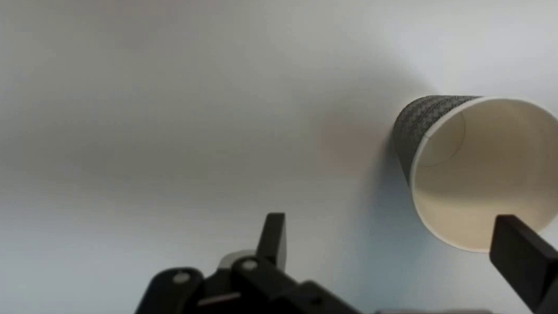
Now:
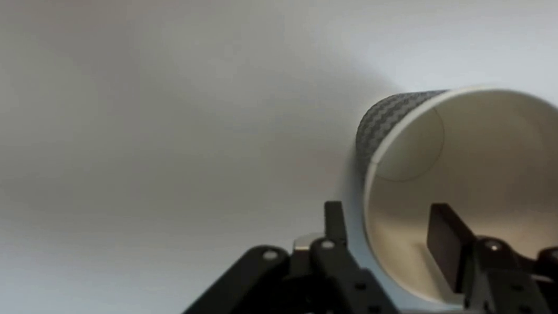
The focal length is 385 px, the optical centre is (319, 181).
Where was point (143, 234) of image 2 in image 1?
[204, 179]
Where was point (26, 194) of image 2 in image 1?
[116, 131]
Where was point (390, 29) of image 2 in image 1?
[436, 44]
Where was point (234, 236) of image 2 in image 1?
[277, 193]
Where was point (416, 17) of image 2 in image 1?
[458, 37]
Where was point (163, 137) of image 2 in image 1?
[236, 101]
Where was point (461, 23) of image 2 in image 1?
[493, 48]
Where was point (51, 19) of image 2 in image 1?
out of view
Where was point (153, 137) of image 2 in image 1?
[228, 100]
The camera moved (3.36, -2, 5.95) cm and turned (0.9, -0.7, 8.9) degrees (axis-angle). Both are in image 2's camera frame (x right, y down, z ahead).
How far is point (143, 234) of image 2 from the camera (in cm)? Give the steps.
In image 1: (204, 179)
Lens distortion: small
With the camera's turn undone = (204, 179) rotated by (-0.9, 0.7, -8.9) degrees = (211, 202)
Parallax in x = 211 - 143 = 68 px
Pixels from centre = 211 - 319 = -108 px
Depth = (focal length * move right - pixels from centre * move ahead) / parallax = (385 * 3.36 - (-108) * 5.95) / 68 = (1293.6 - (-642.6)) / 68 = 1936.2 / 68 = 28.5 cm
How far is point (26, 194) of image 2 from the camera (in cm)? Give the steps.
In image 1: (116, 131)
Lens distortion: small
With the camera's turn undone = (116, 131) rotated by (-0.9, 0.7, -8.9) degrees = (117, 169)
Parallax in x = 117 - 26 = 91 px
Pixels from centre = 117 - 319 = -202 px
Depth = (focal length * move right - pixels from centre * move ahead) / parallax = (385 * 3.36 - (-202) * 5.95) / 91 = (1293.6 - (-1201.9)) / 91 = 2495.5 / 91 = 27.4 cm
